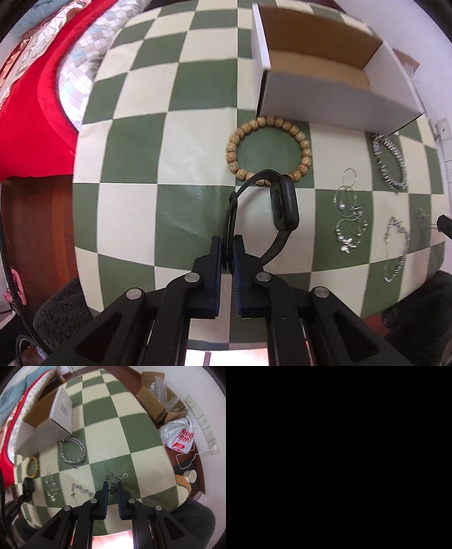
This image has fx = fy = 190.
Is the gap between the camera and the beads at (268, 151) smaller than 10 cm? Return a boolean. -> false
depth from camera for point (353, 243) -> 15.0 cm
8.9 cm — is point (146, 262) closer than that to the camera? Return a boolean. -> false
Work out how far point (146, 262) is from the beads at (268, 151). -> 15.8 cm
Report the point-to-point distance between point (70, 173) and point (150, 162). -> 47.6 cm
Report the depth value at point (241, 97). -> 18.3 cm
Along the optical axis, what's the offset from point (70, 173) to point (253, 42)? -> -26.3 cm
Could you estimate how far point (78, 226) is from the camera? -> 16.8 cm
